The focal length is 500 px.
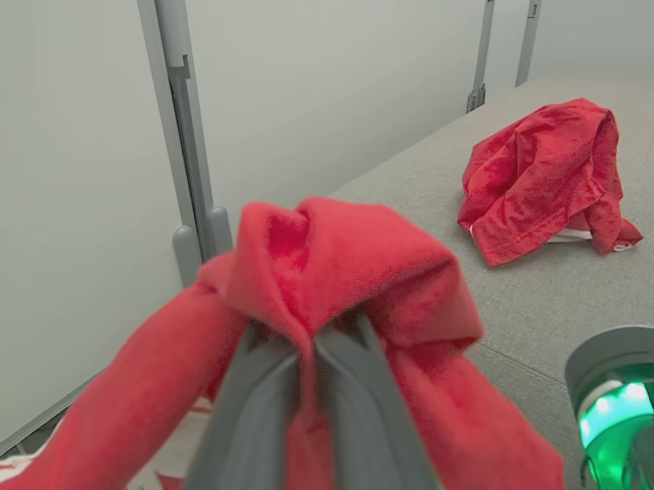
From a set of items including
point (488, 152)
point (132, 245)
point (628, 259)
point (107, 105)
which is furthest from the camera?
point (132, 245)

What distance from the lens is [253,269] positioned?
0.260 feet

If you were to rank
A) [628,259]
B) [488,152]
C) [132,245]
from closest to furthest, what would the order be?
1. [628,259]
2. [488,152]
3. [132,245]

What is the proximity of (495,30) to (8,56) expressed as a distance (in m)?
1.350

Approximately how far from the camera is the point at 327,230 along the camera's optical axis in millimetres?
86

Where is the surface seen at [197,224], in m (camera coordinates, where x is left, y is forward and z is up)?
(0.221, 0.844, 0.035)

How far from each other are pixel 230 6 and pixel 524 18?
1011 mm

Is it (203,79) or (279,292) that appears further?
(203,79)

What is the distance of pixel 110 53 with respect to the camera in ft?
2.040

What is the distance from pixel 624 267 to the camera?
474mm

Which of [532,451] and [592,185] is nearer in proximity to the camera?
[532,451]

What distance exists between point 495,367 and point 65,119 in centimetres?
56.6

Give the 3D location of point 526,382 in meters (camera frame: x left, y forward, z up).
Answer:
(-0.167, 0.413, -0.115)

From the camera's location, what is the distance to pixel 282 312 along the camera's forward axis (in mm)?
77

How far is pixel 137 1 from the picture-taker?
0.630m

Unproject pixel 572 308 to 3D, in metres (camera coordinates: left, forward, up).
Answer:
(-0.218, 0.437, -0.057)

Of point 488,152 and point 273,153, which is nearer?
point 488,152

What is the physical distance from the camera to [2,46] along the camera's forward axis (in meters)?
0.520

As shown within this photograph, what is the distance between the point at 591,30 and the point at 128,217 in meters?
1.259

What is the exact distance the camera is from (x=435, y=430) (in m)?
0.100

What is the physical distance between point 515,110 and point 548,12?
0.661 meters

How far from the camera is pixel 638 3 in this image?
117.9cm

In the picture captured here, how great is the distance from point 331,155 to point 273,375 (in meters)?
1.034
